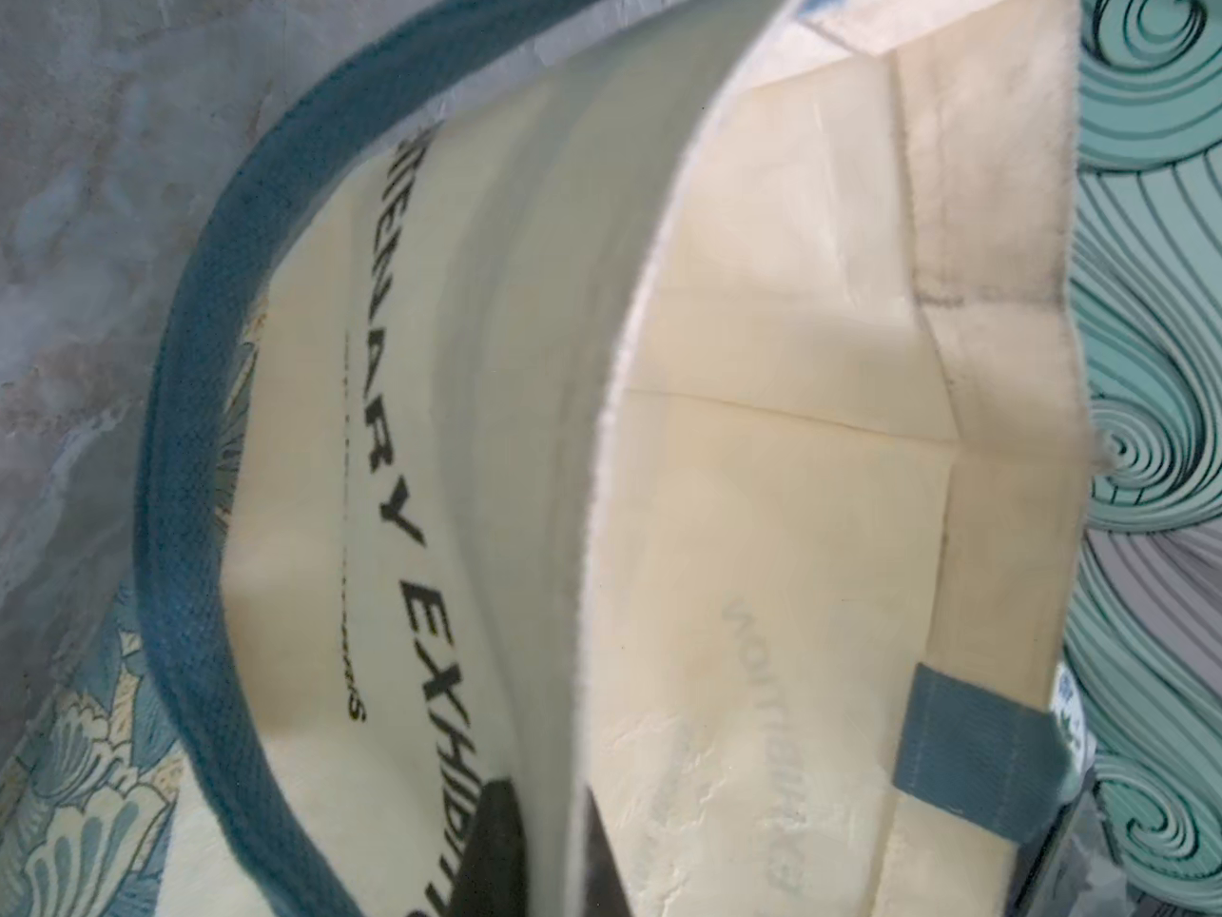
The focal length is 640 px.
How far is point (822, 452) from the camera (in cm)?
23.3
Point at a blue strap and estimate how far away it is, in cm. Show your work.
Position in the image: (979, 760)
Opposite edges: (957, 815), (1003, 697)
Span in pixels = √((1003 − 957)² + (815 − 697)²) = 127 px
Actual span ≈ 4.2 cm
Depth = focal length × actual span / span in pixels = 640 × 4.2 / 127 = 21.2 cm
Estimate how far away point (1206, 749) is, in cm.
54.3
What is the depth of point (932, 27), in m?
0.140
